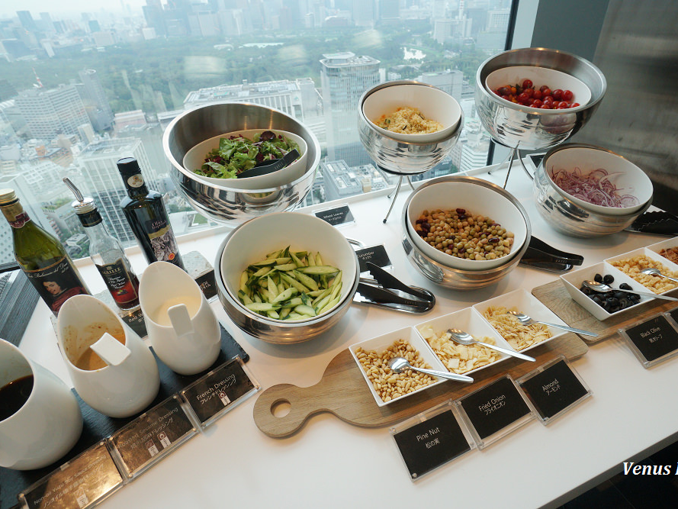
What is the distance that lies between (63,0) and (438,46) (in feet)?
4.30

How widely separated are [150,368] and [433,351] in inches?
22.5

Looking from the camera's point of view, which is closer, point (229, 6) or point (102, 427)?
point (102, 427)

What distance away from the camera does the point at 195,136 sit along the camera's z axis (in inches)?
46.2

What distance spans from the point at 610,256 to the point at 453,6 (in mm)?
1168

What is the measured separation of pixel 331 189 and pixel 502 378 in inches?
38.0

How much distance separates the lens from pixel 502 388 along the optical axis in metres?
0.82

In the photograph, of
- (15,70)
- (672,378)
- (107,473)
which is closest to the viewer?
(107,473)

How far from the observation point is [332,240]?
1.00 metres

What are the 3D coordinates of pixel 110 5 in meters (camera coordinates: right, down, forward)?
(-0.63, -0.69, 1.09)

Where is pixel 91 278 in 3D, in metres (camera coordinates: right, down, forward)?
(-0.75, 0.07, 1.20)

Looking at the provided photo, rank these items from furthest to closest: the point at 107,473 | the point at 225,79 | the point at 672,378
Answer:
the point at 225,79
the point at 672,378
the point at 107,473

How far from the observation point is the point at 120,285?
97 cm

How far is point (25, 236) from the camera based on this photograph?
0.86 m

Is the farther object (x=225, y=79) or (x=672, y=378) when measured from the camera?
(x=225, y=79)

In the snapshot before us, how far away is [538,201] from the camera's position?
4.18ft

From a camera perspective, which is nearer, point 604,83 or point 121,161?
point 121,161

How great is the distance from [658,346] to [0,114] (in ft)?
5.93

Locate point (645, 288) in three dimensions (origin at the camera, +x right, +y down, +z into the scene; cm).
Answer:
(81, 9, 100)

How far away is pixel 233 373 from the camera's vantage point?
864mm

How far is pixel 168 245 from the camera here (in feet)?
3.29

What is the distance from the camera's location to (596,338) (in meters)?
0.93

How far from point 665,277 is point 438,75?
113 centimetres
